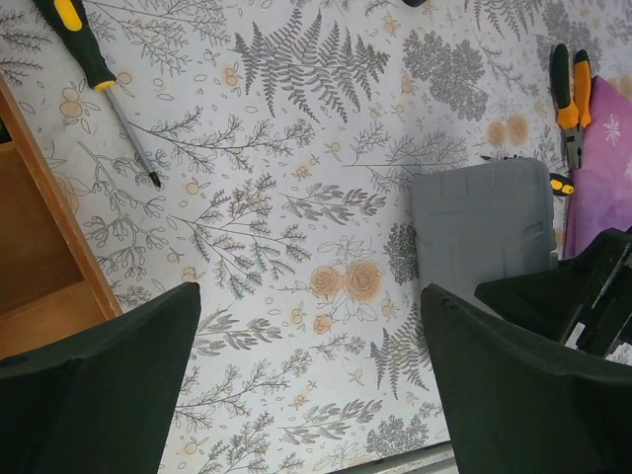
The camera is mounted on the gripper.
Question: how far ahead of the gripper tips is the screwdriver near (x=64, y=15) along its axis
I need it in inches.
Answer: around 7.0 in

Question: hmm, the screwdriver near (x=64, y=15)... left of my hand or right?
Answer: left

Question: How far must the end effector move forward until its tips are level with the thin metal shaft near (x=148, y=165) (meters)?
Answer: around 0.138 m

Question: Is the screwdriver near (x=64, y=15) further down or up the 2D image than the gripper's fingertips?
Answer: up

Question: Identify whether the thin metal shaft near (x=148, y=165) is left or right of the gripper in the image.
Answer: left

